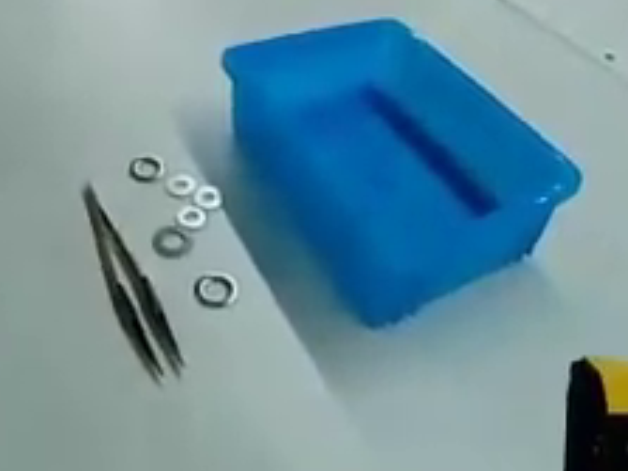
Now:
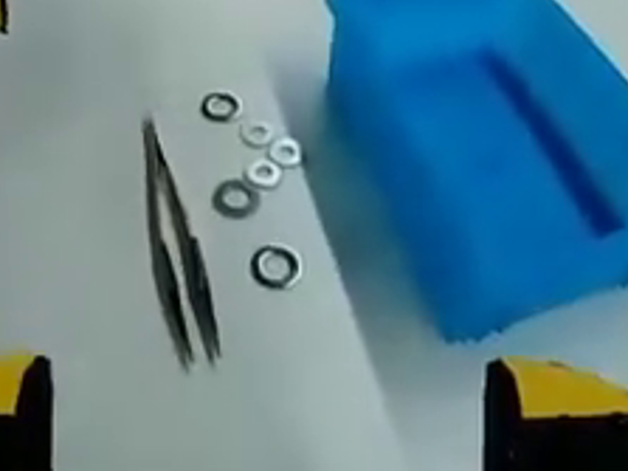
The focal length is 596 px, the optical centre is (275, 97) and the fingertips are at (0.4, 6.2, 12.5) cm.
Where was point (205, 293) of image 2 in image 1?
[161, 320]
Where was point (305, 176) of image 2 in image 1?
[226, 215]
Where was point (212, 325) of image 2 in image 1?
[172, 344]
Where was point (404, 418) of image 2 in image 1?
[347, 402]
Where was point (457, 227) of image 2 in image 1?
[358, 231]
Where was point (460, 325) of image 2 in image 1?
[378, 314]
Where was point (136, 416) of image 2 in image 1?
[115, 429]
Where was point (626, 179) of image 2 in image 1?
[497, 170]
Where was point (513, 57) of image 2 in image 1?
[391, 90]
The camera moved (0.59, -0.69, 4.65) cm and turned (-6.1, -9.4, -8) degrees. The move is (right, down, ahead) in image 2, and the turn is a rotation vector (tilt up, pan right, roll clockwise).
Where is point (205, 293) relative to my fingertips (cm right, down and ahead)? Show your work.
In image 1: (161, 320)
Lens distortion: too large to triangulate
Estimated depth ~ 21.0 cm
Right of the camera ~ -2.6 cm
Down from the camera ~ 7.2 cm
From the fingertips = (right, down, depth) - fingertips = (-2.6, 7.2, 21.0) - (0.4, 6.2, 12.5) = (-3.0, 1.0, 8.5) cm
Would closing now pinch that exact spot? no
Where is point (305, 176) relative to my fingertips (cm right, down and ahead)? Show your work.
In image 1: (226, 215)
Lens distortion: too large to triangulate
Estimated depth ~ 25.7 cm
Right of the camera = (x - centre x) * depth / focal length = (305 - 275) * 25.7 / 596 = 1.3 cm
Down from the camera = (y - centre y) * depth / focal length = (176 - 97) * 25.7 / 596 = 3.4 cm
From the fingertips = (right, down, depth) - fingertips = (1.3, 3.4, 25.7) - (0.4, 6.2, 12.5) = (0.9, -2.8, 13.2) cm
Would closing now pinch that exact spot? no
